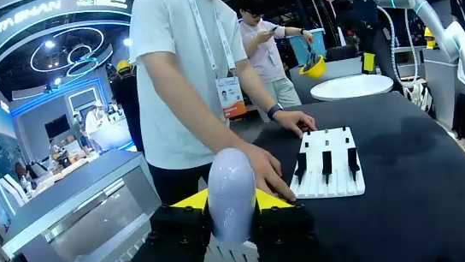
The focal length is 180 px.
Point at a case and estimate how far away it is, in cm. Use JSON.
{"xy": [232, 188], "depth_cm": 8.1}
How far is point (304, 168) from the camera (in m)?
0.360
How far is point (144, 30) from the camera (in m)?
0.365
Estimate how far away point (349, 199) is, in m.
0.244
